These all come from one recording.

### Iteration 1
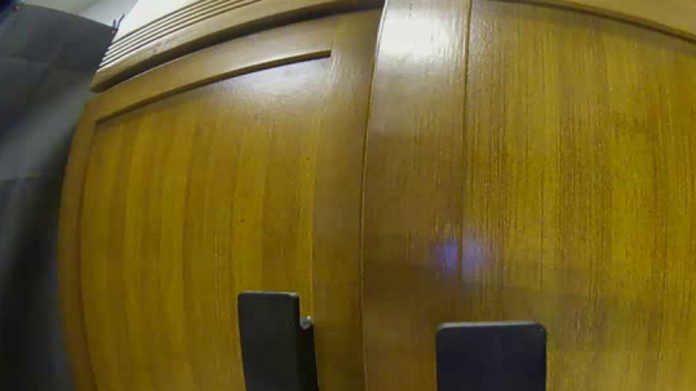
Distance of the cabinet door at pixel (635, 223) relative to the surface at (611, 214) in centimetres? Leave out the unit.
1.2

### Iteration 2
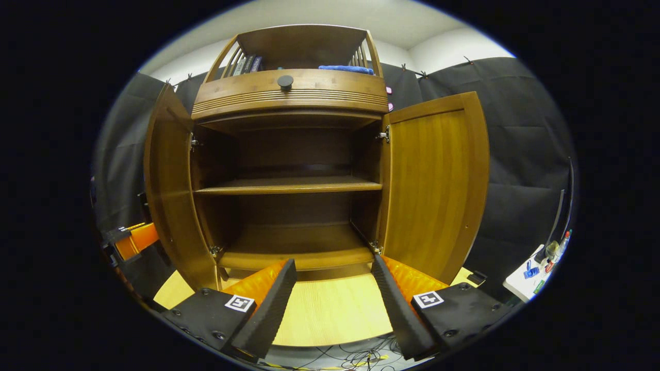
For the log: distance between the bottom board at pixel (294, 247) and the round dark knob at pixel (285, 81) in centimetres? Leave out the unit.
66.9
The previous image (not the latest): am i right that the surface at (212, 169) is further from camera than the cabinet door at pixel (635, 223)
Yes.
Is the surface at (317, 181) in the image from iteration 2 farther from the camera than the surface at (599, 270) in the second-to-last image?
Yes.
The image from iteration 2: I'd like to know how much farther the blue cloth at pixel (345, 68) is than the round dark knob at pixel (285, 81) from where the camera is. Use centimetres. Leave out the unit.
8.9
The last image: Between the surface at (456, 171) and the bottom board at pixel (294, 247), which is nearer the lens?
surface at (456, 171)
